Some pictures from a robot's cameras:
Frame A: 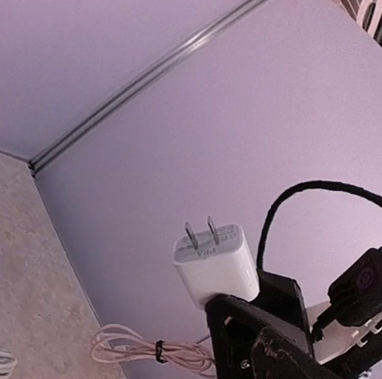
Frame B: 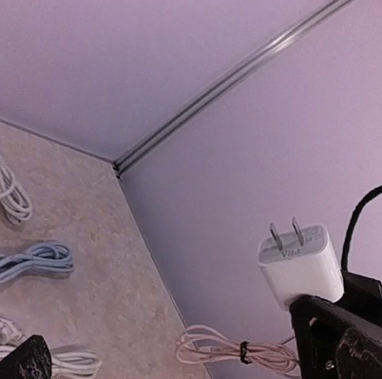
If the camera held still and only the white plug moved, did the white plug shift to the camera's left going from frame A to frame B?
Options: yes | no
no

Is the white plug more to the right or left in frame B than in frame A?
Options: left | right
right

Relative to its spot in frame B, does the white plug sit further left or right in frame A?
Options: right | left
left

